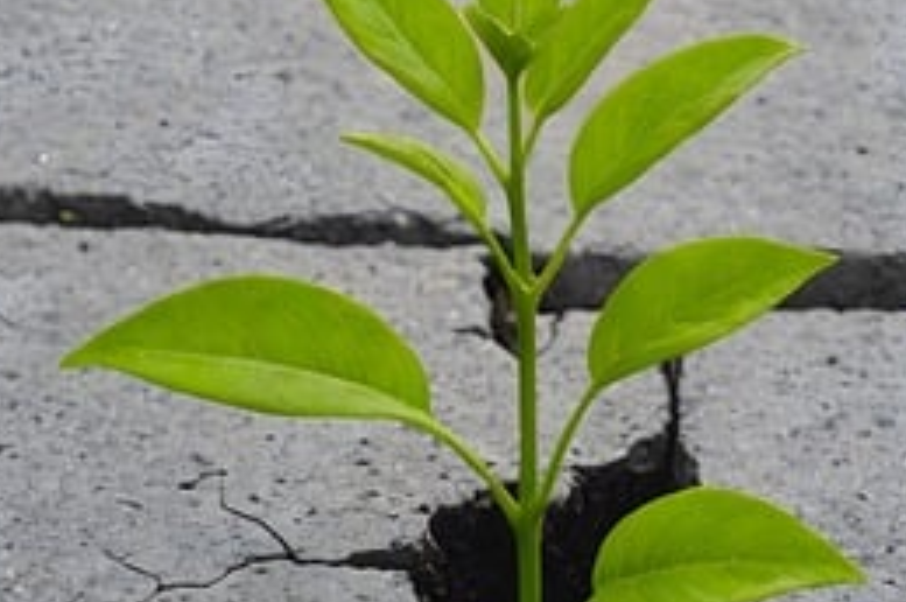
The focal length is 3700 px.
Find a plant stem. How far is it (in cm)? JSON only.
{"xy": [529, 397], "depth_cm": 65.5}
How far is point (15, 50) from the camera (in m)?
0.89
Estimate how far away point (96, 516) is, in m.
0.71
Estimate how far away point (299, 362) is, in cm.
62.7
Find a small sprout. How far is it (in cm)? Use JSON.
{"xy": [624, 337], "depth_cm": 64.0}
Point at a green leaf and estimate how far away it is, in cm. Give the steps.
Location: (271, 351)
Opposite edges: (71, 351), (425, 372)
Span in pixels = sqrt((425 - 71)^2 + (372 - 351)^2) = 355 px
Actual span: about 6.0 cm
Distance from the camera = focal length * actual span / span in pixels = 3700 * 6.0 / 355 = 62.5 cm
